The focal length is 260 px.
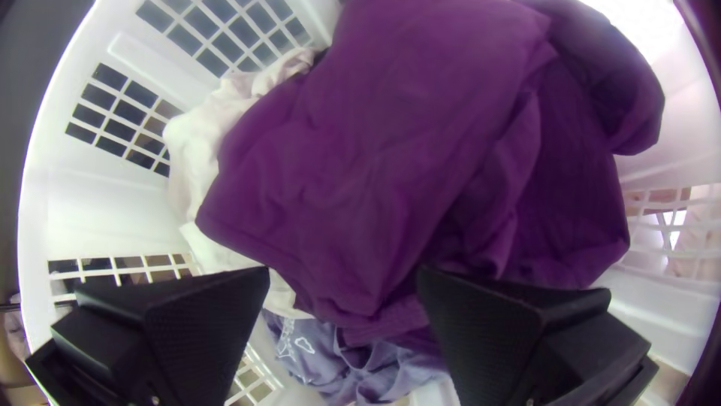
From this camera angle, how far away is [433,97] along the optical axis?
0.431ft

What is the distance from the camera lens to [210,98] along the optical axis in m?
0.20

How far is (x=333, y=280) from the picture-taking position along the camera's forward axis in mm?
145

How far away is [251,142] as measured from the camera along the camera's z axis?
0.610 ft

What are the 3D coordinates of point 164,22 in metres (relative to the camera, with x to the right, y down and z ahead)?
(-0.145, -0.151, 0.130)

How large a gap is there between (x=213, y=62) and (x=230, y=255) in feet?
0.60

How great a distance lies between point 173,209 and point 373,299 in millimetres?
258

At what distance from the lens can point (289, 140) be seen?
0.18m

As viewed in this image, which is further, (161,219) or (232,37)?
(161,219)

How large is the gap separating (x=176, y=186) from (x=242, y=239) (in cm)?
13.9

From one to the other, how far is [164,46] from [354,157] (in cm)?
19.1

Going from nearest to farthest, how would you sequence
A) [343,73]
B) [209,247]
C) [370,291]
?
[370,291]
[343,73]
[209,247]

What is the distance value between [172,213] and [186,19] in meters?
0.21

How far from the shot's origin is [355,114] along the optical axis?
0.527 feet

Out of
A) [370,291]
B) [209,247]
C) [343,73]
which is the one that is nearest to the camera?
[370,291]

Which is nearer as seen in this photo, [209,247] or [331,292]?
[331,292]

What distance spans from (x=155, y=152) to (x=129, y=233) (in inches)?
3.60

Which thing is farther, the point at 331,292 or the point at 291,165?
the point at 291,165

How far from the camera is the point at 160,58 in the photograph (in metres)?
0.15

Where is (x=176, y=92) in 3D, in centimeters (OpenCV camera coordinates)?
(-15.7, -10.9, 18.9)

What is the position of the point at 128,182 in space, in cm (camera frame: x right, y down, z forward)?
(-23.2, -2.8, 21.0)

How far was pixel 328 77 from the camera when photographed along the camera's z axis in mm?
176

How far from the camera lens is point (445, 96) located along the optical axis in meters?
0.13
